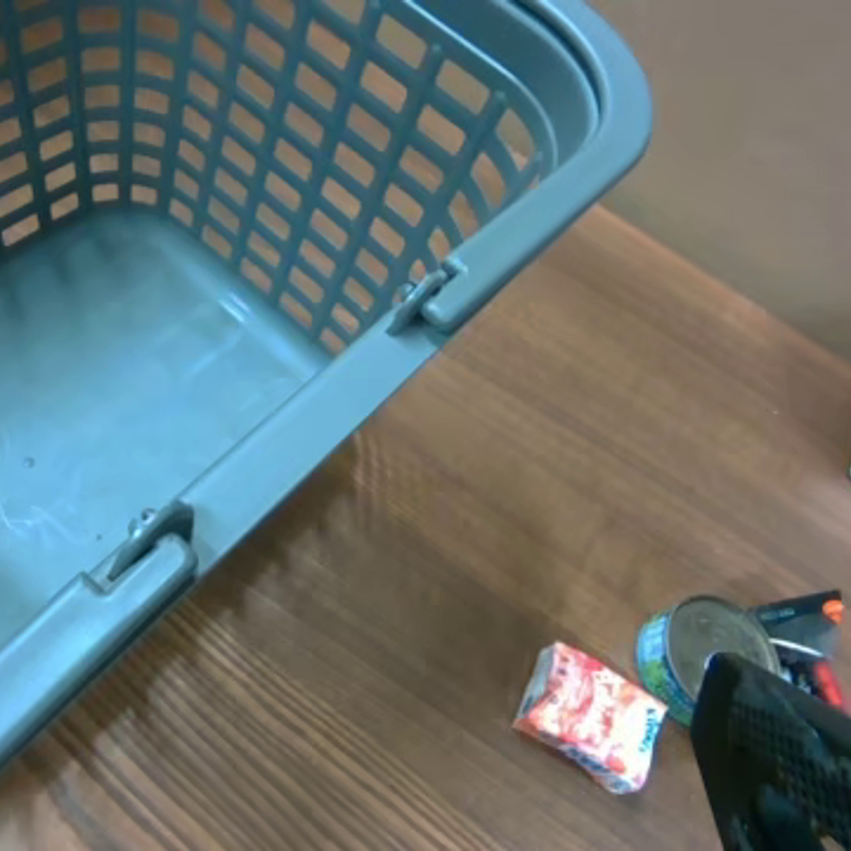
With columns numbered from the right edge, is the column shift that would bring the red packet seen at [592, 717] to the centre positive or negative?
positive
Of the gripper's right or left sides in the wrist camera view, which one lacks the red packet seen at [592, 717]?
left
